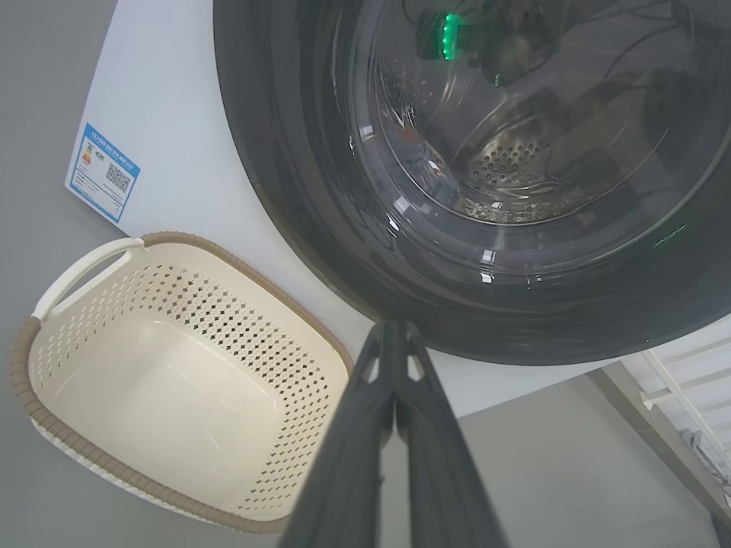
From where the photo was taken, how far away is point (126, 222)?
46.1 cm

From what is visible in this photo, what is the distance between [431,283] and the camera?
35.5 centimetres

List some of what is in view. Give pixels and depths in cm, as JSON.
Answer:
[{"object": "door", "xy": [298, 189], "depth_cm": 32.8}, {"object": "basket", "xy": [23, 366], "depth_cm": 27.7}]

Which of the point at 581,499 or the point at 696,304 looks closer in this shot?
the point at 696,304

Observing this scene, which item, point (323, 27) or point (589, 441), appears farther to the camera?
point (589, 441)

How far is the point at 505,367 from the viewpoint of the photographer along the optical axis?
1.428 feet

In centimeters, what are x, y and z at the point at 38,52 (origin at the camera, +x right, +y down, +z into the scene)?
(-45.7, -31.0, 53.0)

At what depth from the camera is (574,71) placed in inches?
10.05

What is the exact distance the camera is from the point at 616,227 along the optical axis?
29.5 centimetres

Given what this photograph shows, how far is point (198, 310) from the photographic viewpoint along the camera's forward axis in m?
0.47

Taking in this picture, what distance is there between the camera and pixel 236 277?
434 mm

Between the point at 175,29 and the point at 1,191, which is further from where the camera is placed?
the point at 1,191

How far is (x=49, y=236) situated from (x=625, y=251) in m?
0.59

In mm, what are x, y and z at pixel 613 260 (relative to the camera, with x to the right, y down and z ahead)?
(211, -11, 296)

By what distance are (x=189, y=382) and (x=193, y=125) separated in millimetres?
294

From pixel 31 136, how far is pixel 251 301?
0.34m

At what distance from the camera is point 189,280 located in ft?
1.45

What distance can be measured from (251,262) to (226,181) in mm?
98
